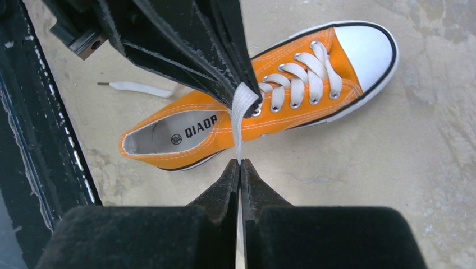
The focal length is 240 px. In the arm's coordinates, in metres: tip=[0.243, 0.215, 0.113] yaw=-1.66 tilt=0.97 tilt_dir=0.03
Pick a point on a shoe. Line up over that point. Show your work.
Shoe: pixel (323, 72)
Where the gripper would land: (258, 159)
Offset right in the picture: about 0.060 m
Offset up in the picture: about 0.072 m
Picture right, in the arm's axes = (cos(yaw), sin(yaw)) = (cos(-1.66), sin(-1.66)) = (-0.089, -0.996)
Picture up, in the arm's axes = (-sin(yaw), cos(yaw)) = (0.996, -0.089)
Move = offset right * picture right + offset up * picture up = 0.060 * (-0.089, -0.996) + 0.072 * (0.996, -0.089) = (0.066, -0.066) m
Goal = tip + move = (0.243, 0.215) + (0.066, -0.066) = (0.309, 0.149) m
Length of the move = sqrt(0.066^2 + (-0.066)^2) = 0.093 m
Lined up before the move (within 0.02 m)? 0.093 >= 0.02, so no
